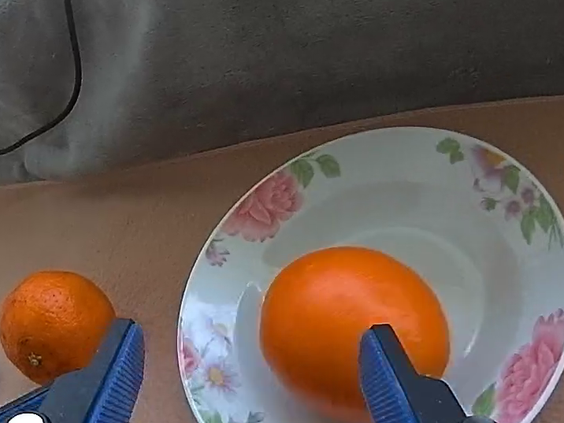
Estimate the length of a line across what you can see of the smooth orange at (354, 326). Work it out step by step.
Real size: about 6.4 cm
Opposite edges: (277, 377), (425, 280)
Apparent size = sqrt((425 - 277)^2 + (377 - 280)^2) = 177 px
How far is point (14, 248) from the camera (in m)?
0.41
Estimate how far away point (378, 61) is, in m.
0.23
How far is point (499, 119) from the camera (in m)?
0.23
